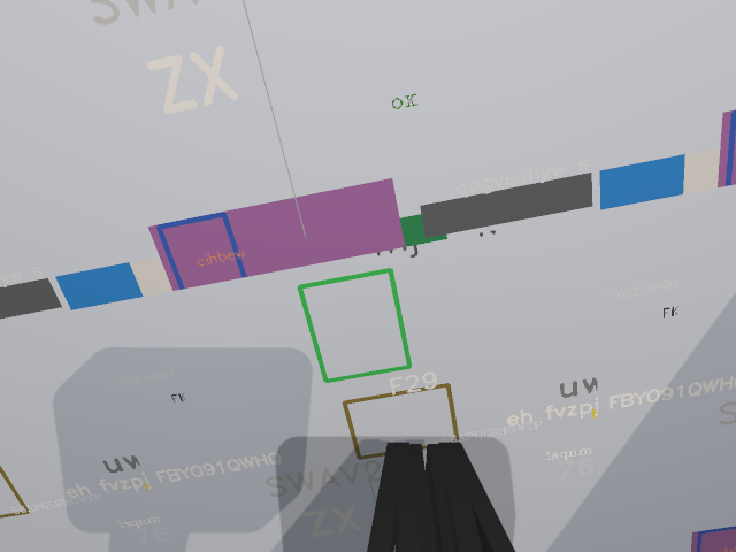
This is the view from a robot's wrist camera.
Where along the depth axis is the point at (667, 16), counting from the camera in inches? 3.1 inches
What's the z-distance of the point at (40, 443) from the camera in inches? 4.3 inches
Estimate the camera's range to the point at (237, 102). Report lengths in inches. 3.2 inches
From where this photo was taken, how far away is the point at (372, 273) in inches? 3.7 inches
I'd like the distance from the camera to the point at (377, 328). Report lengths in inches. 3.9 inches
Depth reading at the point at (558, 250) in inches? 3.7 inches
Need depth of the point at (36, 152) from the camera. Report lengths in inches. 3.3 inches
